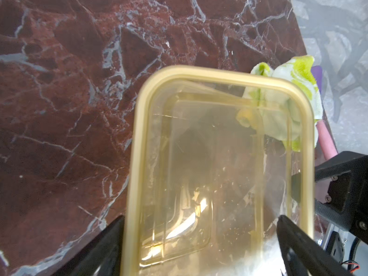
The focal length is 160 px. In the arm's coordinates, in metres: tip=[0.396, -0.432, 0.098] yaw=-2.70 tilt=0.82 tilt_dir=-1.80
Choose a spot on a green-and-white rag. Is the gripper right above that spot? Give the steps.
Green-and-white rag: pixel (293, 76)
Spot straight below the gripper: (160, 197)
Offset right in the image ≈ 0.188 m
Offset up in the image ≈ 0.154 m
Image right, in the arm's axes = (cos(yaw), sin(yaw)) = (cos(-2.70), sin(-2.70)) = (-0.904, -0.427)
Image up, in the arm's axes = (-sin(yaw), cos(yaw)) = (0.427, -0.904)
Move = offset right · image right + offset up · image up = 0.188 · (-0.904, -0.427) + 0.154 · (0.427, -0.904) = (-0.104, -0.219) m
New position = tip + move = (0.396, -0.432) + (-0.104, -0.219) = (0.292, -0.651) m
Length of the move = √((-0.104)² + (-0.219)²) = 0.242 m
Lined up (within 0.02 m)? 0.242 ≥ 0.02, so no
